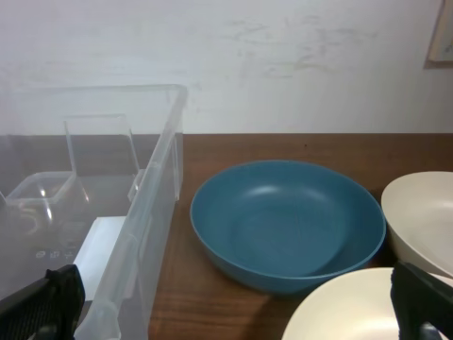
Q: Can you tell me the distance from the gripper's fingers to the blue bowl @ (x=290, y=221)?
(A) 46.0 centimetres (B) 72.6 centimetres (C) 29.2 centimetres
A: (C) 29.2 centimetres
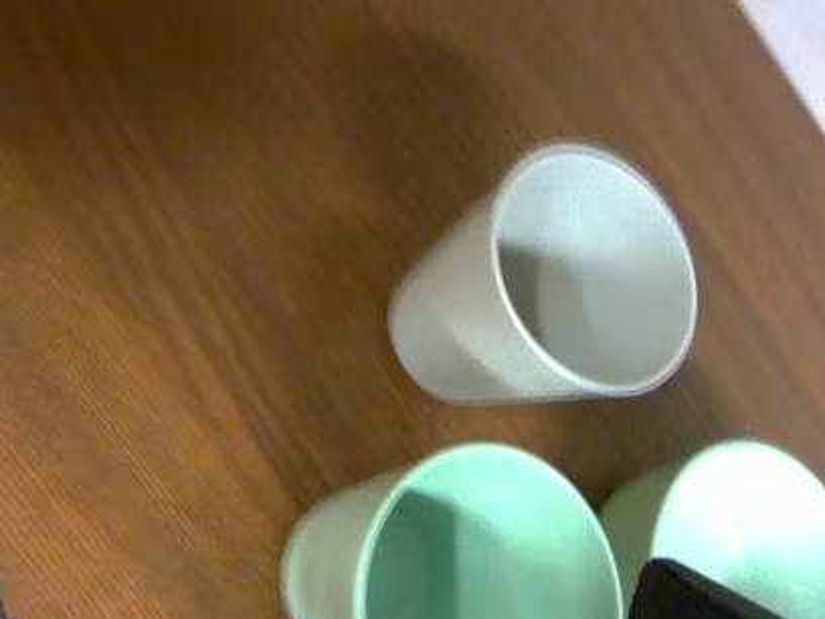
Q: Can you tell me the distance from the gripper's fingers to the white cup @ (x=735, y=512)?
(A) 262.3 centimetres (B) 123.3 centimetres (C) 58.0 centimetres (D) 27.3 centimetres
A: (D) 27.3 centimetres
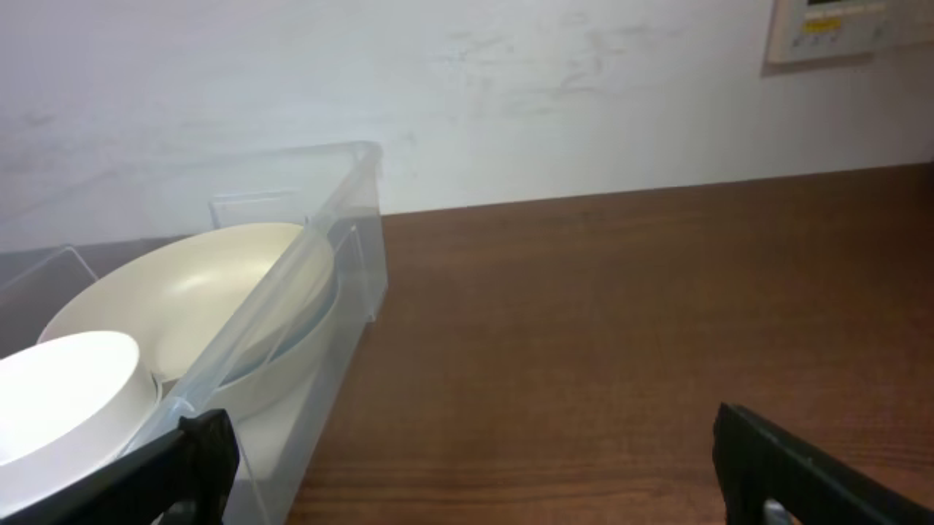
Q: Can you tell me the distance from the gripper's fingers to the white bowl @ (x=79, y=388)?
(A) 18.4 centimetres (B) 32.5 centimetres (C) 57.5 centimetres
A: (A) 18.4 centimetres
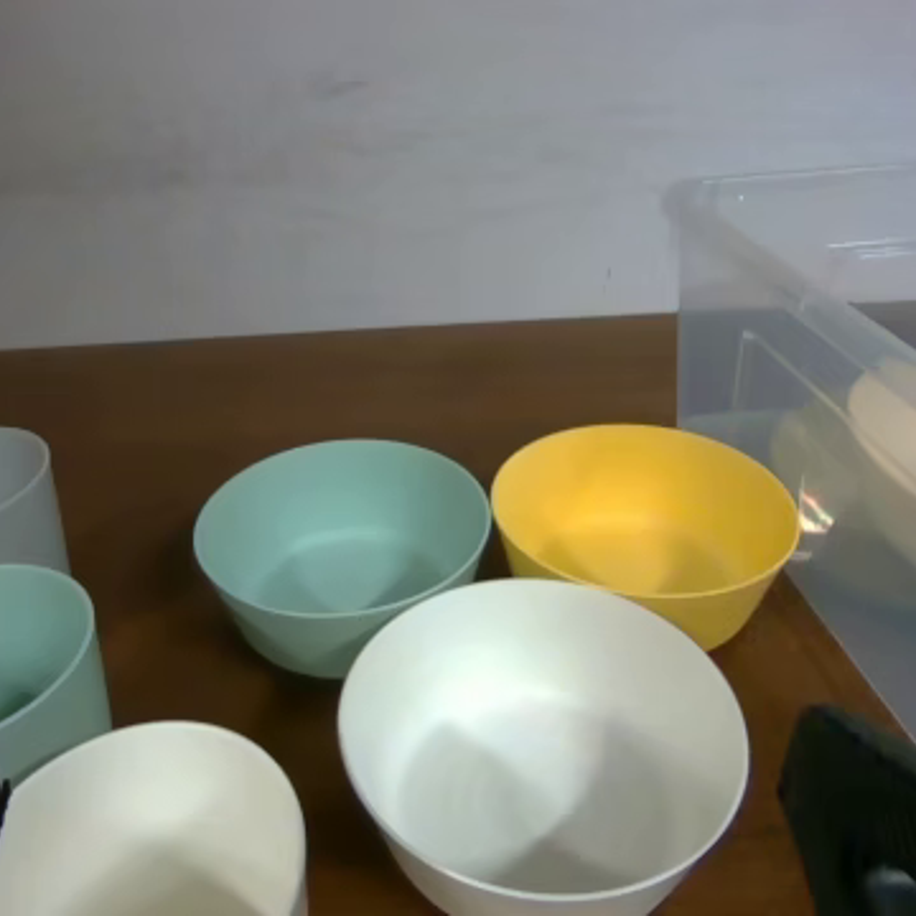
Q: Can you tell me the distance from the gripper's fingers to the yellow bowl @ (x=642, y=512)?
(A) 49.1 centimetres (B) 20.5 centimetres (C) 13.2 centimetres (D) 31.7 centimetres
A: (D) 31.7 centimetres
